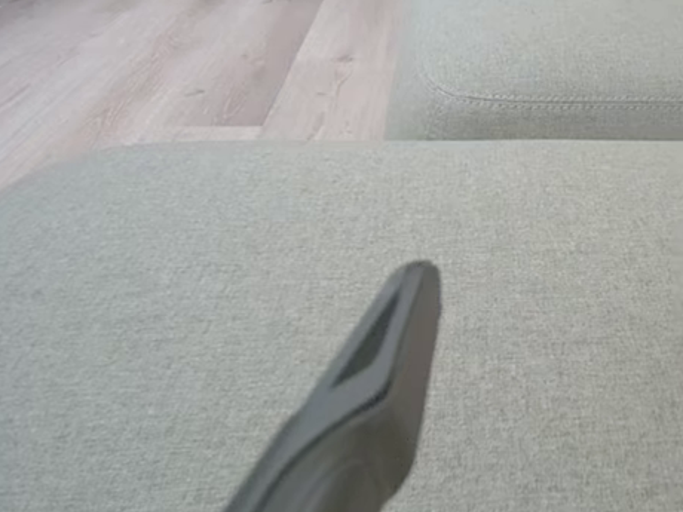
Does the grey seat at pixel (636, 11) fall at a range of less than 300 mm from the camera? no
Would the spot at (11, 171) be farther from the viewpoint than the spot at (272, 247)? yes
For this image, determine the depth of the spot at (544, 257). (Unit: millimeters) 326 mm
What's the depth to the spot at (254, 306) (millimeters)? 330 mm
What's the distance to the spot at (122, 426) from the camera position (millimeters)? 287 mm
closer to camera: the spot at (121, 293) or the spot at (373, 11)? the spot at (121, 293)
